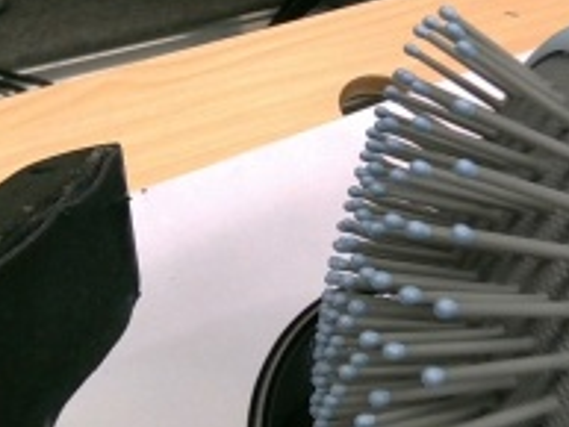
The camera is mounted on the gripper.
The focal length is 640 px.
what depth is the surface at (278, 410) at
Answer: 17.7 cm
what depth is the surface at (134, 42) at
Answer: 126.2 cm
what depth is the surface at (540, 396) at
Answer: 5.8 cm
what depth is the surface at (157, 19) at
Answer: 129.5 cm
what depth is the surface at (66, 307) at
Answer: 8.1 cm
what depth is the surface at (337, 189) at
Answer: 32.6 cm
